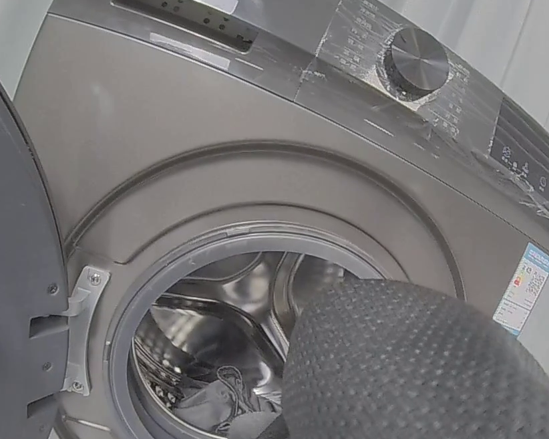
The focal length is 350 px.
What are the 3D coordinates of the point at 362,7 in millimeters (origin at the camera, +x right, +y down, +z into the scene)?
(69, -184, 272)

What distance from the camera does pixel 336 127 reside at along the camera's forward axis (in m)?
0.283

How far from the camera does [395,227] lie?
1.041 ft

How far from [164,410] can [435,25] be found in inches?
40.79

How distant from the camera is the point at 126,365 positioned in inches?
11.74

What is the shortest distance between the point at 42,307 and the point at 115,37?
0.205 meters

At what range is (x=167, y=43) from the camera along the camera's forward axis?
0.256 m

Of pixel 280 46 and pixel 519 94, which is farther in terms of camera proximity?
pixel 519 94

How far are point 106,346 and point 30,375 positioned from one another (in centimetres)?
7.7

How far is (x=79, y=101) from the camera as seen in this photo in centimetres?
25.5

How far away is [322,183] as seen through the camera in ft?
0.990

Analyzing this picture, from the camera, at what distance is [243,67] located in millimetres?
266

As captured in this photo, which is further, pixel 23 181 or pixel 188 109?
pixel 188 109

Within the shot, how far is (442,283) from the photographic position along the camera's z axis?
333 mm

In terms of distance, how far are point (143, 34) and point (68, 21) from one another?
0.065m

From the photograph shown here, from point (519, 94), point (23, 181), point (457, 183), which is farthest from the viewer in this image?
point (519, 94)

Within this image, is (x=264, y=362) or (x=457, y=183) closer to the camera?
(x=457, y=183)

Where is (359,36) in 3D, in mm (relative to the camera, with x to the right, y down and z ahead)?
(66, -154, 270)

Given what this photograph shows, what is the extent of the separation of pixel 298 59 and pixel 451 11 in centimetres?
83.4

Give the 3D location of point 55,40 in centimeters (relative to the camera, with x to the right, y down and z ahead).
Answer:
(-17.5, -14.5, 24.4)

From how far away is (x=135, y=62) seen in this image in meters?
0.256

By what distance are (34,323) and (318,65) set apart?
11.24 inches

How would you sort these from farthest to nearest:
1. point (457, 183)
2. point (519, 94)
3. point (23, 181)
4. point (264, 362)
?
point (519, 94), point (264, 362), point (457, 183), point (23, 181)
